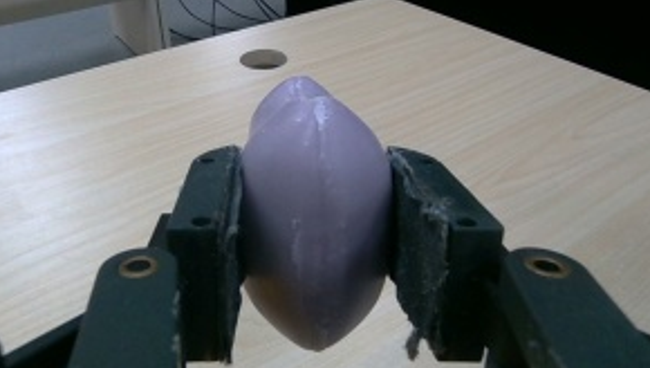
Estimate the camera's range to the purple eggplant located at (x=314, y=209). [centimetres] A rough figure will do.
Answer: About 8 cm
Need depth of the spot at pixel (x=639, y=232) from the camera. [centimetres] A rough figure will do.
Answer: About 32 cm
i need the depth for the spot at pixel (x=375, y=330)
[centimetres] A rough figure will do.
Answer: About 25 cm
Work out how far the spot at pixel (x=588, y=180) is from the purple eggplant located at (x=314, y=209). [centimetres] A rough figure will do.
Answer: About 34 cm
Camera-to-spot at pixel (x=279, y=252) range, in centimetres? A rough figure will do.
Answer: About 9 cm
